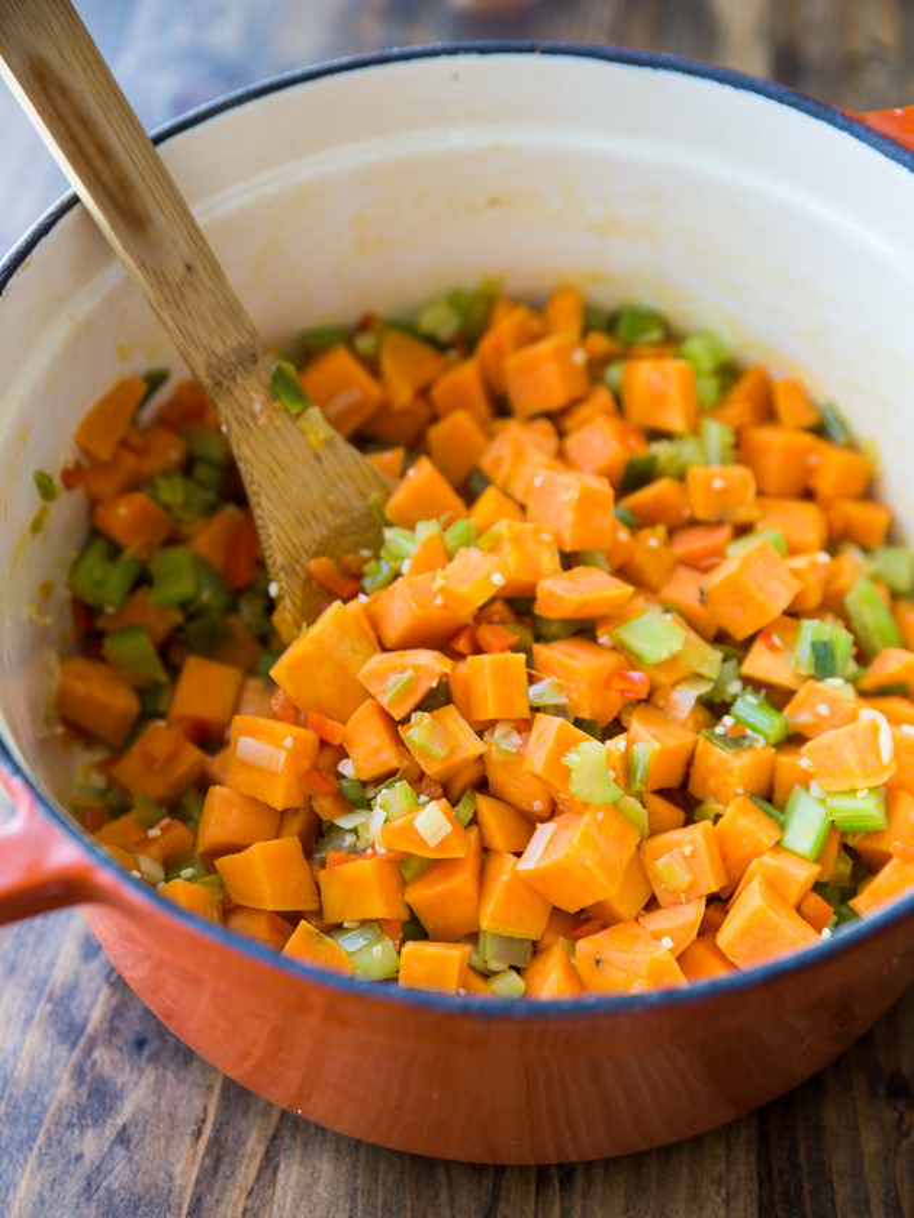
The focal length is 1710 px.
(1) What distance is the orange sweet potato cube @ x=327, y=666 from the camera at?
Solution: Roughly 43.5 cm.
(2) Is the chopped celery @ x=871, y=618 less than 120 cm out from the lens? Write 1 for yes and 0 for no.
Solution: 1
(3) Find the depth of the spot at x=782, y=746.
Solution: Roughly 44.4 cm from the viewpoint.
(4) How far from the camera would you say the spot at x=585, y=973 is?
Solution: Its depth is about 39.7 cm.
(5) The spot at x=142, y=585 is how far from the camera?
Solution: About 48.5 cm from the camera.
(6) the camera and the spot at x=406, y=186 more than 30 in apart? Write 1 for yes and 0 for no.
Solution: 0
